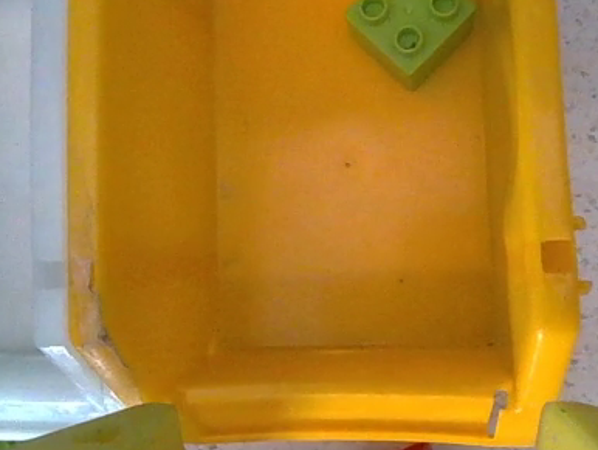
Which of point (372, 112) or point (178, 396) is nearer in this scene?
point (178, 396)

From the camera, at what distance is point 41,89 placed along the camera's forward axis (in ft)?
0.527

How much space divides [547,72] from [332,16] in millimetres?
107

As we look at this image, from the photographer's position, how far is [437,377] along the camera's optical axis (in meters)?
0.170

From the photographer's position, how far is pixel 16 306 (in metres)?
0.244

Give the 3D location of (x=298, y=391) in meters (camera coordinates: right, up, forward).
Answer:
(0.000, -0.048, 0.176)

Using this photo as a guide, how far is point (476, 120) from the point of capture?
0.206 m

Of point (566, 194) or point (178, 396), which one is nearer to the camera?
point (566, 194)

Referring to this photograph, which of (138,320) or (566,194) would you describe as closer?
(566,194)

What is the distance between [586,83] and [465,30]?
0.047 metres

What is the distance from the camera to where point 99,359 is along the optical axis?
6.24 inches

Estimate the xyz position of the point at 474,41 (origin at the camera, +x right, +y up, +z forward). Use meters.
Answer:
(0.062, 0.064, 0.206)

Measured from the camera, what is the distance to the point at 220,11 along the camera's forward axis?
0.229m

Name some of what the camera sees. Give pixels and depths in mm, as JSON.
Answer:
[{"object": "yellow bin", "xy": [533, 141], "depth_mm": 132}]

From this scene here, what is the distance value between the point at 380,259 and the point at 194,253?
0.209ft

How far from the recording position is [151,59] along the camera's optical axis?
181 mm

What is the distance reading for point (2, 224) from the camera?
24.8 centimetres

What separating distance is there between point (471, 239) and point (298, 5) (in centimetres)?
10.6
